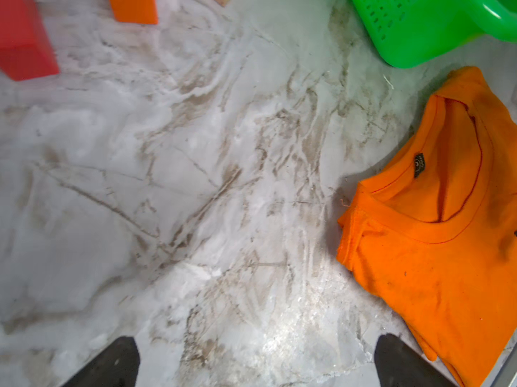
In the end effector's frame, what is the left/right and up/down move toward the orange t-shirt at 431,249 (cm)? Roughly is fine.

Right: 16 centimeters; down: 5 centimeters

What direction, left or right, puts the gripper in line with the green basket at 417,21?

Right

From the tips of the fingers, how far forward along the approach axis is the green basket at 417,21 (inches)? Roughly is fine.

~7 inches

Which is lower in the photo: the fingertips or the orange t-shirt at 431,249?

The fingertips

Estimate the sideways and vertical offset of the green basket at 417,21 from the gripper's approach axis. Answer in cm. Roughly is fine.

Right: 13 centimeters; up: 13 centimeters

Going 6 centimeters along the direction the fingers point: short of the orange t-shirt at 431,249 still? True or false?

True

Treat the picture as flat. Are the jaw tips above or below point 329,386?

Above

